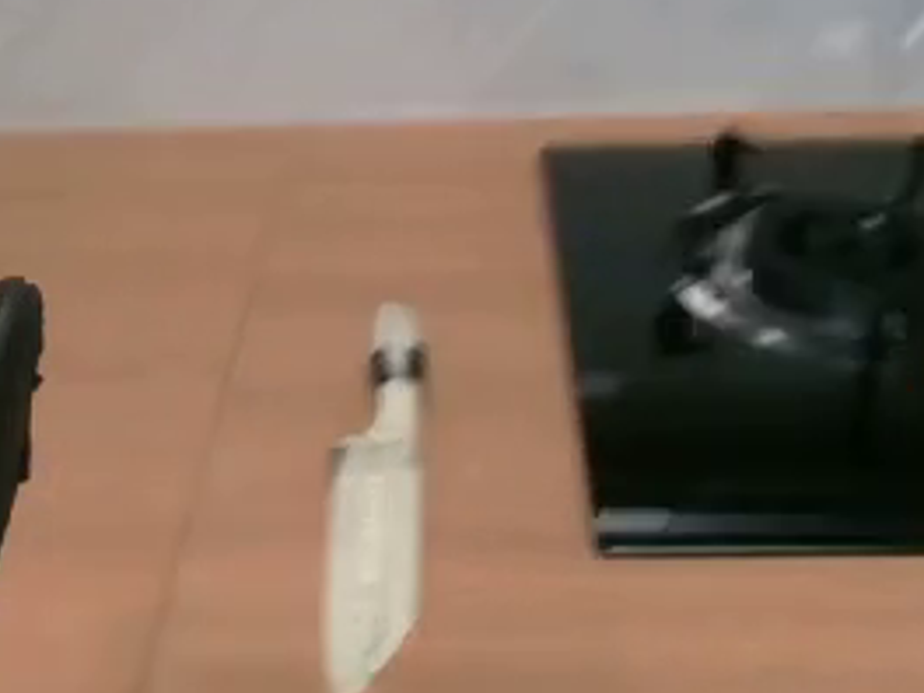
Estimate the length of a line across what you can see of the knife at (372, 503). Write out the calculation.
Physical span ≈ 4.5 cm
Edge pixels: (330, 502), (421, 506)
Span in the image = √((421 - 330)² + (506 - 502)²) = 91 px
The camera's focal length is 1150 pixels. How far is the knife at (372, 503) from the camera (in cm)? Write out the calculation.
Distance from the camera = focal length × physical span / span in the image = 1150 × 4.5 / 91 = 56.9 cm
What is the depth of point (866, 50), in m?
0.926
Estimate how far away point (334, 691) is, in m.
0.479
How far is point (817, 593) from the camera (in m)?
0.516
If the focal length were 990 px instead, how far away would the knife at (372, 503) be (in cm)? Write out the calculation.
Distance from the camera = focal length × physical span / span in the image = 990 × 4.5 / 91 = 49.0 cm
